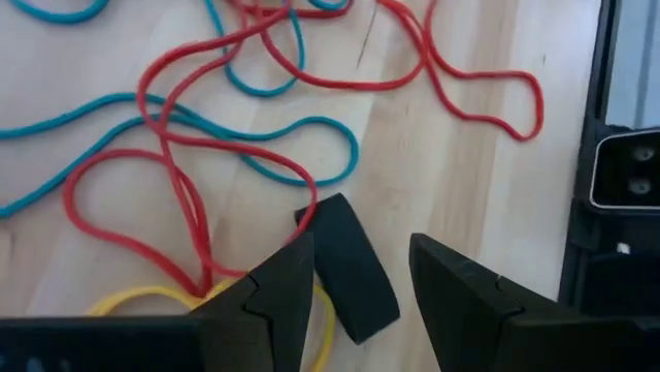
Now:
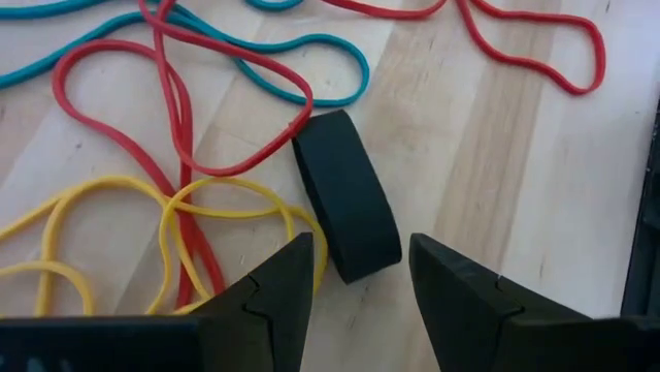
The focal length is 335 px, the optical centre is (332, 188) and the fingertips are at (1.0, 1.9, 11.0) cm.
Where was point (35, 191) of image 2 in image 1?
[62, 312]
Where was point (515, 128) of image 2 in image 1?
[477, 178]
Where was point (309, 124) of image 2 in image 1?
[314, 213]
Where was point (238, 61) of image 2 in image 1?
[241, 155]
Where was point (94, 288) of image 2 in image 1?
out of view
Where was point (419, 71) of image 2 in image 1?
[398, 138]
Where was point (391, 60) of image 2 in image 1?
[374, 130]
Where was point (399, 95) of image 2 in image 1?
[384, 162]
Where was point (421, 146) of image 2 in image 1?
[404, 205]
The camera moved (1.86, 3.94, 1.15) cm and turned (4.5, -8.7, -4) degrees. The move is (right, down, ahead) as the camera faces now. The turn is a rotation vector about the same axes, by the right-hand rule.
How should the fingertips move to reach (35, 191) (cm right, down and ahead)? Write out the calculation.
Same point in image 1: (62, 312)
Lens distortion: small
With the camera's turn undone = (62, 312) rotated by (-4.5, 8.7, 4) degrees = (123, 312)
Shift in y = 312 - 191 = 121 px
Pixels from centre = 312 - 188 = 124 px
Depth = (focal length * move down - pixels from centre * move ahead) / shift = (335 * 3.94 - 124 * 1.15) / 121 = (1319.9 - 142.6) / 121 = 1177.3 / 121 = 9.7 cm
Right of the camera: about -8.8 cm
Down from the camera: about 0.1 cm
Offset = (right, down, depth) - fingertips = (-8.8, 0.1, 9.7) - (1.0, 1.9, 11.0) = (-9.8, -1.8, -1.3) cm
Would the fingertips close on that exact spot? no
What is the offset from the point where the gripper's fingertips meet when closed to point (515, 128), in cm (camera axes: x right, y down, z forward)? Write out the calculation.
Same point in image 1: (477, 178)
Lens distortion: small
With the camera's turn undone = (477, 178) rotated by (-4.5, 8.7, 4) degrees = (542, 218)
Shift in y = 218 - 128 = 90 px
Pixels from centre = 218 - 188 = 30 px
Depth = (focal length * move down - pixels from centre * move ahead) / shift = (335 * 3.94 - 30 * 1.15) / 90 = (1319.9 - 34.5) / 90 = 1285.4 / 90 = 14.3 cm
Right of the camera = (x - centre x) * depth / focal length = (515 - 332) * 14.3 / 335 = 7.8 cm
Down from the camera = (y - centre y) * depth / focal length = (128 - 188) * 14.3 / 335 = -2.6 cm
Offset = (right, down, depth) - fingertips = (7.8, -2.6, 14.3) - (1.0, 1.9, 11.0) = (6.8, -4.5, 3.3) cm
Would the fingertips close on that exact spot? no
